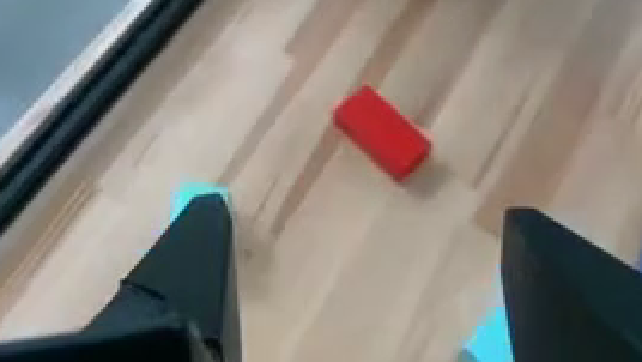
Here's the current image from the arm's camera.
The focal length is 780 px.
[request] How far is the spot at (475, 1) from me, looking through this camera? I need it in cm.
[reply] 54.5cm
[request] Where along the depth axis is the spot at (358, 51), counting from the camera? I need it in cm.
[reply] 52.4cm
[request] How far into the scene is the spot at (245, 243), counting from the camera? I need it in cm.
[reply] 46.5cm
